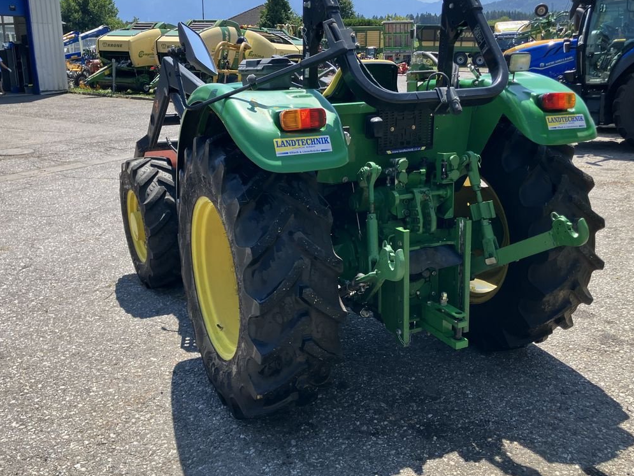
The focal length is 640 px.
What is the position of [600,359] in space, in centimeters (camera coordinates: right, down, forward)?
(163, 70, 370)

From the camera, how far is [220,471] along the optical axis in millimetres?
2778

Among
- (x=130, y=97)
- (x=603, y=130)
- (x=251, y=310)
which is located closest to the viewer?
(x=251, y=310)

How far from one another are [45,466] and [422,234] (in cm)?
204

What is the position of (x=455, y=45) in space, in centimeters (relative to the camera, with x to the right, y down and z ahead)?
(81, -112, 374)

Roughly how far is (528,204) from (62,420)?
2.58 meters

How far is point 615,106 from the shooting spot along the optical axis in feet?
31.8

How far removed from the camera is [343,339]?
400cm

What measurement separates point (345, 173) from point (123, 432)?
166cm

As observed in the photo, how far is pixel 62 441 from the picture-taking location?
9.92ft

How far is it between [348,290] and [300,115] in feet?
2.68

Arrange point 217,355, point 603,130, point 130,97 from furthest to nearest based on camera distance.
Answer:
1. point 130,97
2. point 603,130
3. point 217,355

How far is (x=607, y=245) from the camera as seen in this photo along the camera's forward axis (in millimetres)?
5710

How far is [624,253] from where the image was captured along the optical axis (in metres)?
5.48

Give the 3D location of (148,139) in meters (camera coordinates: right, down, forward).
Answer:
(-1.40, -0.82, 5.35)

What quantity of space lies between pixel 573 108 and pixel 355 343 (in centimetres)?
181

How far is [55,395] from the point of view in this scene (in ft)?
11.3

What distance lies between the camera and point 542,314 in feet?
11.2

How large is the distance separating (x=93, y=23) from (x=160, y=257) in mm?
68806

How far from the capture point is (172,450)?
2937 mm

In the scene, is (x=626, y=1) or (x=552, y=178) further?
(x=626, y=1)

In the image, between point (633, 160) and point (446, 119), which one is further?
point (633, 160)

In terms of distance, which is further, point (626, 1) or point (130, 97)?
point (130, 97)
